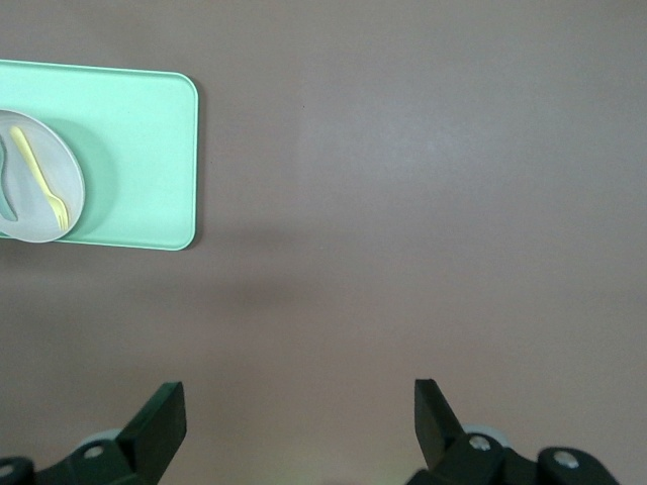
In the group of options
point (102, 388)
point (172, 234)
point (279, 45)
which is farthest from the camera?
point (102, 388)

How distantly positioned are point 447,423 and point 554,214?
584 millimetres

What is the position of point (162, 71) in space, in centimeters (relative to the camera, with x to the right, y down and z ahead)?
(-24.3, -25.7, 57.6)

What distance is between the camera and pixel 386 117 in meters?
0.58

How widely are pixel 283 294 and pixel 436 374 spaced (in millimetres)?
285

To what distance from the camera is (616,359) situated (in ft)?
2.08

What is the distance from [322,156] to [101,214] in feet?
1.18

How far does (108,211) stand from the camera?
0.61 m

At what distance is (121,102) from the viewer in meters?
0.58

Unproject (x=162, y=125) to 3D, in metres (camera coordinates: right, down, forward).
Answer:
(-0.247, -0.179, 0.587)

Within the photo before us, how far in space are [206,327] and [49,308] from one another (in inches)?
10.48

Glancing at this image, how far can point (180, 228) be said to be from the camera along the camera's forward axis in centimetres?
61.2

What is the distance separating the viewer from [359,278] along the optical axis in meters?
0.62

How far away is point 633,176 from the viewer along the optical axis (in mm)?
584

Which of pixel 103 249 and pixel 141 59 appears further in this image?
pixel 103 249

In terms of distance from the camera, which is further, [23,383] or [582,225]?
[23,383]

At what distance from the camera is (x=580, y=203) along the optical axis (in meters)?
0.59

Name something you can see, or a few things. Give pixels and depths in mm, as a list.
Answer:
- tray (130, 153): 594 mm
- plate (30, 201): 605 mm
